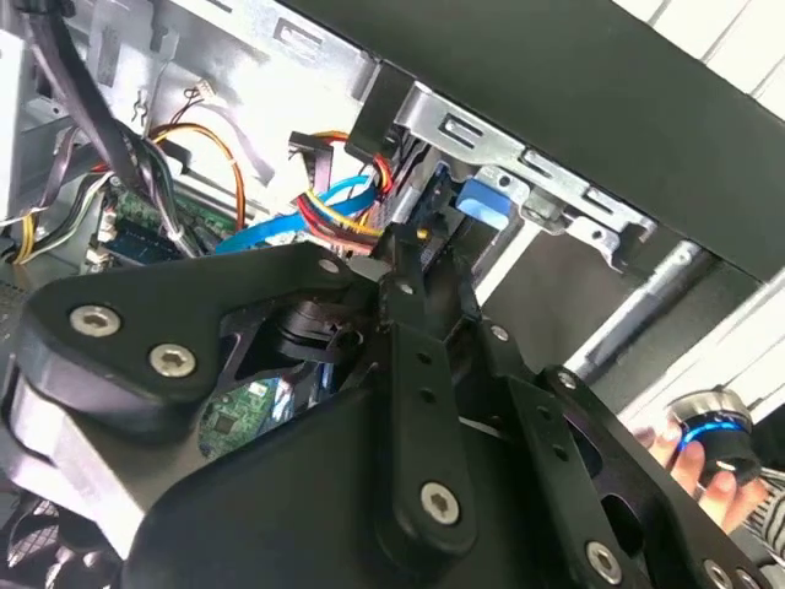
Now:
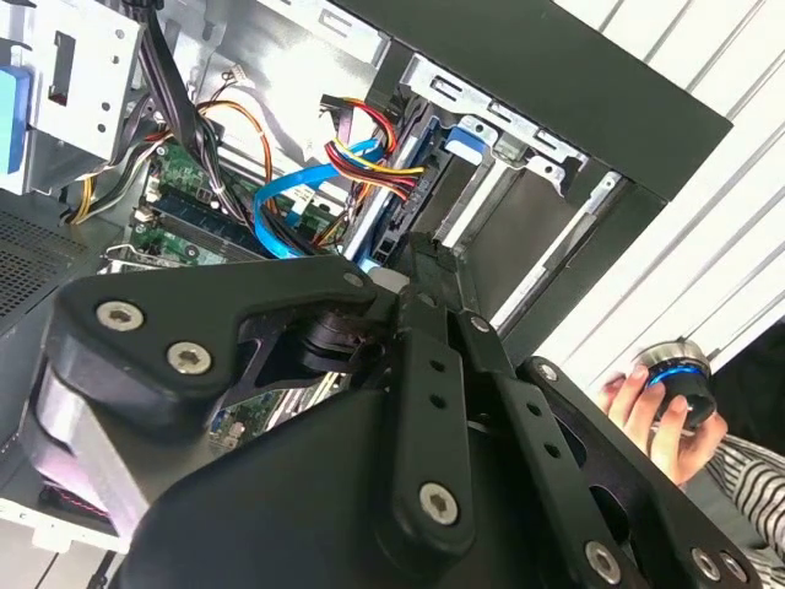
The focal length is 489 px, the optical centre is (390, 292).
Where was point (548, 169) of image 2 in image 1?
[597, 235]
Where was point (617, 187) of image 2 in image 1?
[694, 262]
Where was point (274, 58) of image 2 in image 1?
[246, 72]
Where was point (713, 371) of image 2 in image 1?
[755, 422]
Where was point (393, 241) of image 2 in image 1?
hidden
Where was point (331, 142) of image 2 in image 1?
[304, 195]
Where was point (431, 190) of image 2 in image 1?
[435, 259]
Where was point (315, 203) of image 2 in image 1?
[299, 239]
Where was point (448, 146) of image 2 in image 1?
[461, 205]
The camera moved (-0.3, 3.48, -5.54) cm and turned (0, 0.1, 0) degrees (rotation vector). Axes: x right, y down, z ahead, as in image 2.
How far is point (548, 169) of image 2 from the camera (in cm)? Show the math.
Same point in image 1: (597, 235)
Lens distortion: small
With the camera's turn undone = (597, 235) rotated by (0, -0.1, 0) degrees = (596, 235)
Disparity in y = 235 - 169 = 66 px
Pixels from centre = 235 - 292 = -57 px
Depth = (focal length * move down - pixels from centre * move ahead) / disparity = (489 * 3.48 - (-57) * (-5.54)) / 66 = (1701.72 - 315.78) / 66 = 1385.94 / 66 = 21.0 cm
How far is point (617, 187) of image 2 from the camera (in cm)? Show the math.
Same point in image 1: (694, 262)
Lens distortion: small
With the camera's turn undone = (694, 262) rotated by (0, -0.1, 0) degrees = (693, 262)
Disparity in x = 693 - 617 = 76 px
Pixels from centre = 693 - 390 = 303 px
Depth = (focal length * move right - pixels from centre * move ahead) / disparity = (489 * (-0.3) - 303 * (-5.54)) / 76 = (-146.7 - (-1678.62)) / 76 = 1531.92 / 76 = 20.2 cm
